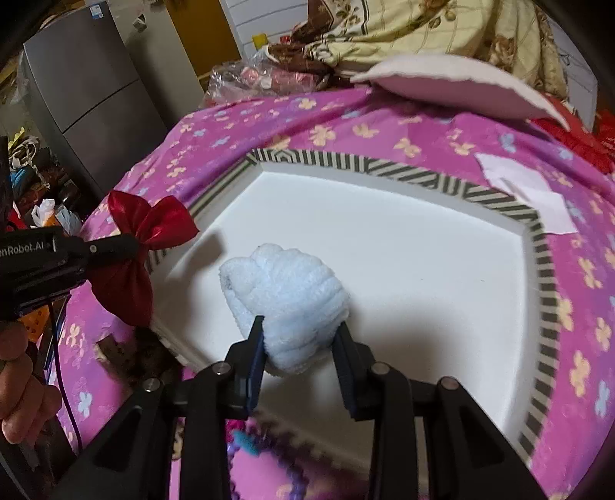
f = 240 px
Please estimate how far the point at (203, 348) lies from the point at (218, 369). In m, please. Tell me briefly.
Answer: distance from the point at (203, 348) to the point at (218, 369) is roughly 0.108 m
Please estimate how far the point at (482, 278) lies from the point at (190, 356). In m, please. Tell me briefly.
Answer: distance from the point at (482, 278) to the point at (190, 356) is roughly 0.231 m
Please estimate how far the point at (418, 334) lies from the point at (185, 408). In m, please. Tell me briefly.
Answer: distance from the point at (418, 334) to the point at (185, 408) is roughly 0.143 m
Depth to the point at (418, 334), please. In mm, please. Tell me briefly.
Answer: The camera is separated from the point at (418, 334) by 139 mm.
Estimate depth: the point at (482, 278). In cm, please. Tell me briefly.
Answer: The distance between the lens and the point at (482, 278) is 14.4 cm.
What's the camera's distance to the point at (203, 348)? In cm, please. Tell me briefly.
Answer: In this image, the depth of the point at (203, 348) is roughly 17.0 cm.
